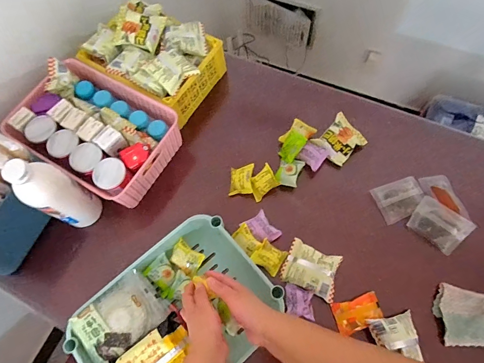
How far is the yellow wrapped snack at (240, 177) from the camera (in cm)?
72.2
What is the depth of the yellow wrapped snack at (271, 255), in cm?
65.8
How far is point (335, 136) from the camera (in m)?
0.716
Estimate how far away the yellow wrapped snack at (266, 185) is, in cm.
71.0
